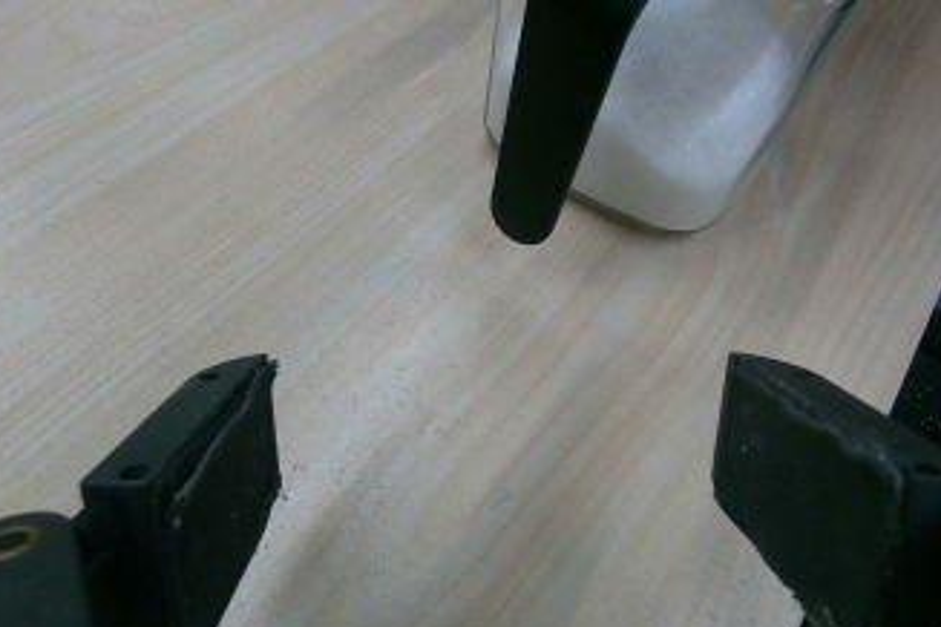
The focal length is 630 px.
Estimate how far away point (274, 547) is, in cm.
12.0
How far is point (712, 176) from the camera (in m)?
0.15
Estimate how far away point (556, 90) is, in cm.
11.1
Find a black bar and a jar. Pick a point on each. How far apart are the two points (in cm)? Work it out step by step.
Black bar: pixel (551, 116), depth ≈ 11.5 cm
Jar: pixel (689, 102), depth ≈ 14.0 cm
Difference across the image ≈ 3.7 cm
Depth difference = 14.0 - 11.5 = 2.5 cm
Distance = √(difference across the image² + depth difference²) = √(3.7² + 2.5²) = 4.5 cm
